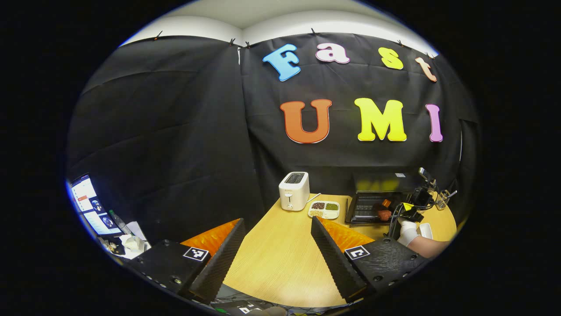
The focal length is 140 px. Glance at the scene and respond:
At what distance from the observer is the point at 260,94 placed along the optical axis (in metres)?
0.78

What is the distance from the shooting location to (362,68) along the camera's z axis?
54.4cm

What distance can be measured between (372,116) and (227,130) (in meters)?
0.82

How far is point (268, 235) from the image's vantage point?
1.627ft

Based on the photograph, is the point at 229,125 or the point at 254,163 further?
the point at 254,163

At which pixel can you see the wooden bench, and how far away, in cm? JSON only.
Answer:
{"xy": [281, 259], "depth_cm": 36.4}

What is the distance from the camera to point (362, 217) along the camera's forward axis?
459 millimetres

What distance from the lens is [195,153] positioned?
0.59m

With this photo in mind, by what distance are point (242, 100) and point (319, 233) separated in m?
0.85

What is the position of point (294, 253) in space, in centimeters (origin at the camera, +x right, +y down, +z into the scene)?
(5.4, 36.6, 38.5)

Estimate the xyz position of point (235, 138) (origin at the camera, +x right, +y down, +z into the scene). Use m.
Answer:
(-0.248, -0.139, 0.753)

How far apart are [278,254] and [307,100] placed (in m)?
0.87

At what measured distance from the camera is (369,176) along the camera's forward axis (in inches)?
21.10

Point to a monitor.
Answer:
(91, 205)

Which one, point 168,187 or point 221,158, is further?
point 221,158

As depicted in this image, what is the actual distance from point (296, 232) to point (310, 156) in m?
0.48

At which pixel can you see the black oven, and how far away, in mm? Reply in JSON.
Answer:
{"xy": [381, 193], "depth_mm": 388}

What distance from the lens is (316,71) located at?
0.66 metres

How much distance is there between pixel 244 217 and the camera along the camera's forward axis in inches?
33.38

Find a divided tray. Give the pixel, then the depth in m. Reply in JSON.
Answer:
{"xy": [323, 209], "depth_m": 0.595}

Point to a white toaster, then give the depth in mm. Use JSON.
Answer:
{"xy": [294, 190], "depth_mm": 599}

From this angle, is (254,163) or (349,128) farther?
(254,163)
